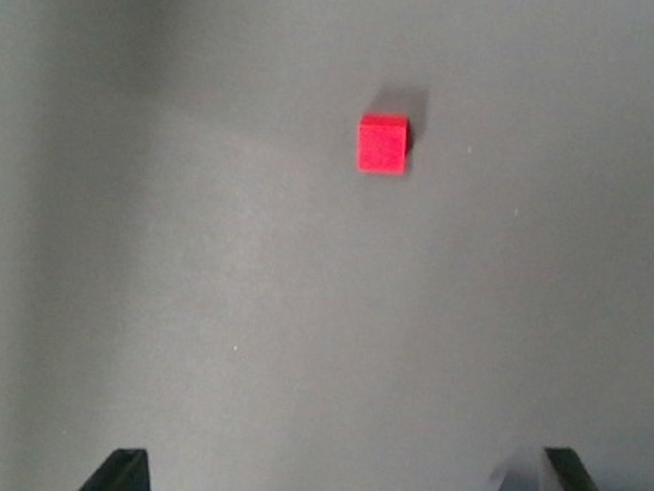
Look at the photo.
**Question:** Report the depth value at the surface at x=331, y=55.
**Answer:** 510mm

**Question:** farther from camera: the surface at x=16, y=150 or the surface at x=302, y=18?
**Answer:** the surface at x=16, y=150

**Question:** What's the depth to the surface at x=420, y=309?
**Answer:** 595mm

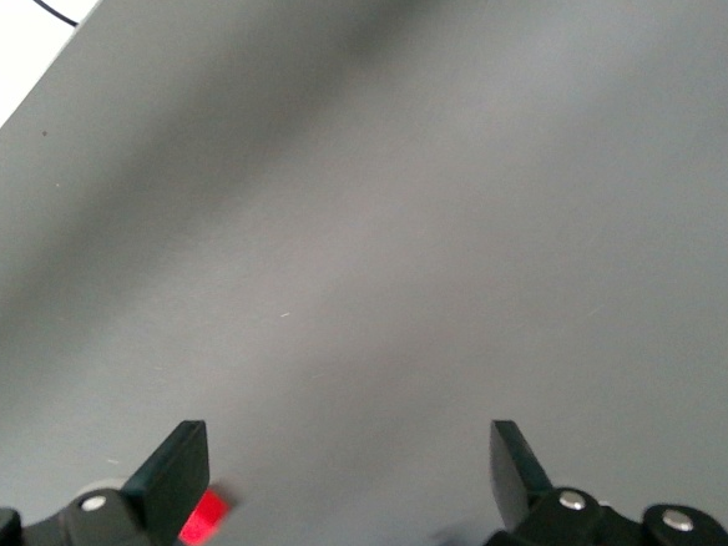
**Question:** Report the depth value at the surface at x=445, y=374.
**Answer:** 471mm

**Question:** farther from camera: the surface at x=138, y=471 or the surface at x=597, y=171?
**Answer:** the surface at x=597, y=171

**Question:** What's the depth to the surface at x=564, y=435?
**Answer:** 477mm

